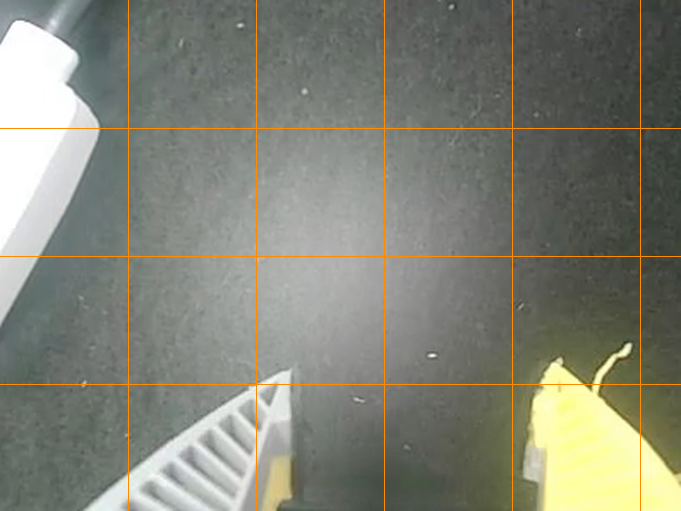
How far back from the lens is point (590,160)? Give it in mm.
Somewhere near 156 millimetres.
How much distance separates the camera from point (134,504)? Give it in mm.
About 95 millimetres.
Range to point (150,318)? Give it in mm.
150 millimetres from the camera.
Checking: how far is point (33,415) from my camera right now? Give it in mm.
I'd estimate 147 millimetres.
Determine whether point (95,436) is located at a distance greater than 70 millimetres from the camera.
Yes
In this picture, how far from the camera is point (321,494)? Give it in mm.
Roughly 148 millimetres.
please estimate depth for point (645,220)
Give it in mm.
Approximately 155 millimetres.
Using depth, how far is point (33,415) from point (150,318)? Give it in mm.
About 28 millimetres apart.
